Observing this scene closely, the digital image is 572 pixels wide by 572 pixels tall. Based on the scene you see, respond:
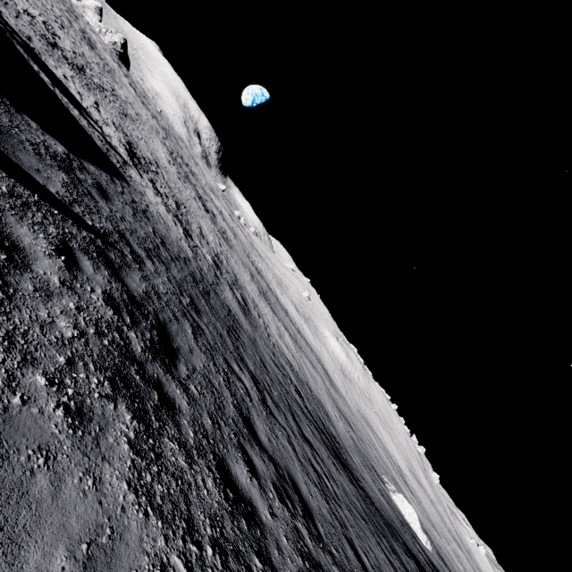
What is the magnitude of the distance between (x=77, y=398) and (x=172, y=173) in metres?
36.9

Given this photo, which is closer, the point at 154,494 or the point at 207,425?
the point at 154,494

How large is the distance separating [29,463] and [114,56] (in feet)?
318

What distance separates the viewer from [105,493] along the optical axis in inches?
80.3

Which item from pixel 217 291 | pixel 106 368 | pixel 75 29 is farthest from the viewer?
pixel 75 29

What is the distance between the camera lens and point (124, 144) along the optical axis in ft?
68.4

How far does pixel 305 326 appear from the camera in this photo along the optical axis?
223ft

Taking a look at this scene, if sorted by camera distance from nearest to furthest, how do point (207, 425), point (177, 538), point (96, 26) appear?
1. point (177, 538)
2. point (207, 425)
3. point (96, 26)

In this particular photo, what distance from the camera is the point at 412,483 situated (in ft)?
196

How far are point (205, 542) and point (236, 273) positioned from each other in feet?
93.3

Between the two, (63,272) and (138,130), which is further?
(138,130)

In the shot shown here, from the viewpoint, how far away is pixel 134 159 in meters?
20.6

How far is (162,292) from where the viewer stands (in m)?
6.70

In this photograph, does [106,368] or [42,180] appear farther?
[42,180]

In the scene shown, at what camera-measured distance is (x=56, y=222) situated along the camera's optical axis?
4.30 meters

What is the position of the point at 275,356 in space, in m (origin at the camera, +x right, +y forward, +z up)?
(-0.73, 20.25, -4.97)

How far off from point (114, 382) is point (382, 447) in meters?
64.6

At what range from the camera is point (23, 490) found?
1614 mm

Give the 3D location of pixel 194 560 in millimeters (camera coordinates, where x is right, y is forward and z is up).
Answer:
(-748, 2334, -2243)

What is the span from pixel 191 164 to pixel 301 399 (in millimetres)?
77870

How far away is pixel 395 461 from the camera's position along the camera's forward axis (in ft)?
194

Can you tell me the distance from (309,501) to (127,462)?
5047 millimetres

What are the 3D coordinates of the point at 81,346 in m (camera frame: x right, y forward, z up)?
(-2.06, 2.88, -0.61)
